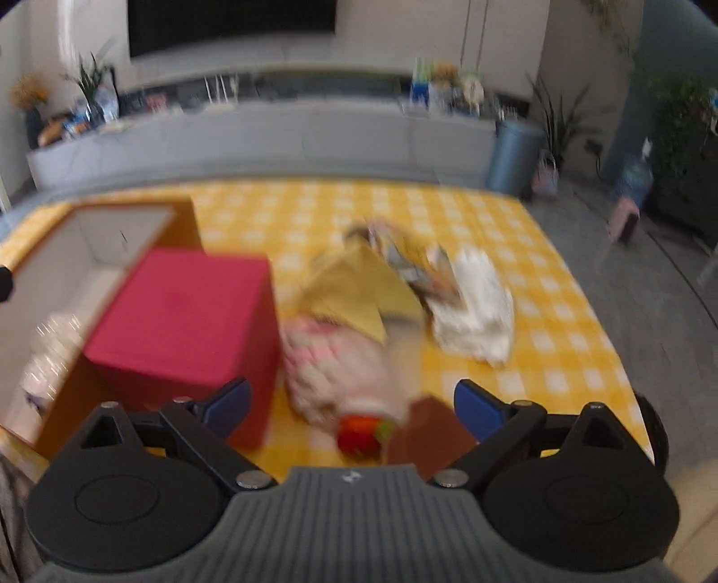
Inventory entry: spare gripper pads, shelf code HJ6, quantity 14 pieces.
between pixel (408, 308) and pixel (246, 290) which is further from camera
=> pixel (408, 308)
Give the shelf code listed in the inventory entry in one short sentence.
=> The shelf code is HJ6.
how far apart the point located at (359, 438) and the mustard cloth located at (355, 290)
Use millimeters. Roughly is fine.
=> 131 mm
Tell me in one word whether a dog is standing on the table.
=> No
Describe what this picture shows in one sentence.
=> A black gripper with blue pads reaches toward a table with a yellow and white checked covering, which holds an open box, a red box and a pile of assorted soft-looking items.
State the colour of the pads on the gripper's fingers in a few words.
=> They are blue.
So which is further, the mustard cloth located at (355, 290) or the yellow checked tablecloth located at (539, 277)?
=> the yellow checked tablecloth
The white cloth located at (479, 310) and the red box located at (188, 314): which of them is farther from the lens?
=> the white cloth
